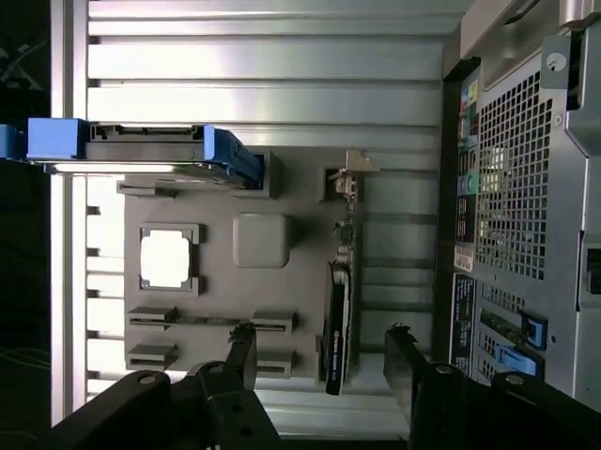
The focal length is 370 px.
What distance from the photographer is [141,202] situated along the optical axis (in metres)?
0.337

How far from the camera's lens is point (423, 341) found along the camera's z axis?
32.9 centimetres

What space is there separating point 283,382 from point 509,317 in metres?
0.206

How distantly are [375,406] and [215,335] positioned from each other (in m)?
0.160

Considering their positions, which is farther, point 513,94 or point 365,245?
point 365,245

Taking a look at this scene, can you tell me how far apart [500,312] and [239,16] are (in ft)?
1.059

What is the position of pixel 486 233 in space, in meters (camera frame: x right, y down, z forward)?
(0.128, 0.003, 0.252)

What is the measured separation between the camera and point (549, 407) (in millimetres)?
83

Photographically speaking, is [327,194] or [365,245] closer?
[327,194]

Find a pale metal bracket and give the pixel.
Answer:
(348, 174)

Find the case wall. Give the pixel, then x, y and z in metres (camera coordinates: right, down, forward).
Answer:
(513, 188), at (0.126, -0.024, 0.217)

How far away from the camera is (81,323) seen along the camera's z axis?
1.157 feet

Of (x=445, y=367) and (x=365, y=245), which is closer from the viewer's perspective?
(x=445, y=367)

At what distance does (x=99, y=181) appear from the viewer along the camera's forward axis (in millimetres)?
348

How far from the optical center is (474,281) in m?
0.310

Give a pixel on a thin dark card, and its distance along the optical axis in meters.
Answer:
(339, 318), 0.254 meters

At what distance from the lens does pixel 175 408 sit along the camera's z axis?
94 mm

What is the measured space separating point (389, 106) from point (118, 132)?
22.8cm

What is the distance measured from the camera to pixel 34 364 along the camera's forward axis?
4.222 feet

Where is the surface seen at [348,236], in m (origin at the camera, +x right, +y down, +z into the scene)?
(0.034, 0.005, 0.256)
